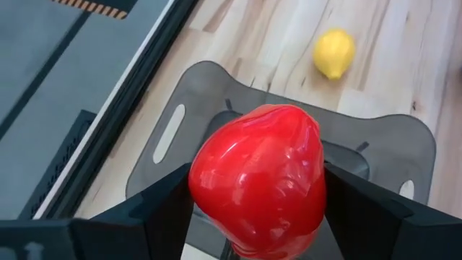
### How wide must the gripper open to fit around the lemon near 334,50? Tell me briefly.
The lemon near 334,50 is approximately 4.2 cm in width.

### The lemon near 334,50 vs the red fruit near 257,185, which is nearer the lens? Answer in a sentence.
Out of the lemon near 334,50 and the red fruit near 257,185, closest to the camera is the red fruit.

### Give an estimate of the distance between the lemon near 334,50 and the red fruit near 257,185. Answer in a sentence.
The straight-line distance between the lemon near 334,50 and the red fruit near 257,185 is 21.7 cm.

